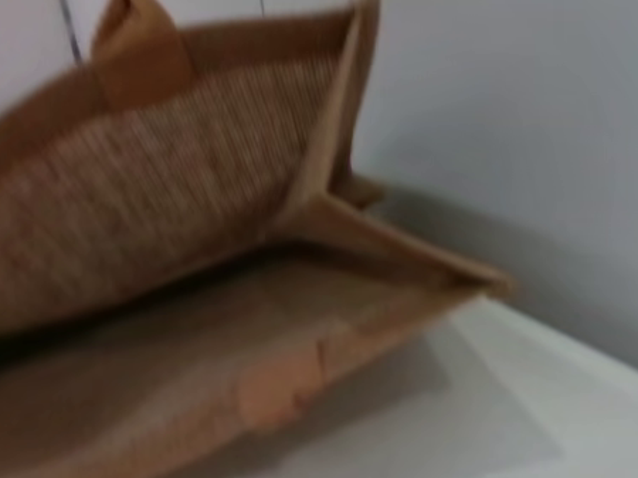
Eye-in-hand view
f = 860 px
### Has the handbag located at (136, 213) got more than 0.2 m of space between it and the camera? Yes or no?
Yes.

### What's the range from the camera to pixel (12, 193) in m?
Around 0.403 m.

### i need the depth for pixel (209, 146)
Measure in m.
Around 0.416 m.

### Calculate the distance from the handbag located at (136, 213) to pixel (12, 193). Measure in m.
Around 0.058 m.

### How much distance separates the camera from pixel (102, 85) in m?
Around 0.379 m.

### What's the spatial distance between pixel (255, 88) and pixel (102, 85) in m?
Around 0.071 m.

### how far apart pixel (209, 146) and pixel (111, 278)
Measure in m.
Around 0.093 m.

### the depth at pixel (155, 463) in m?
Around 0.372 m.

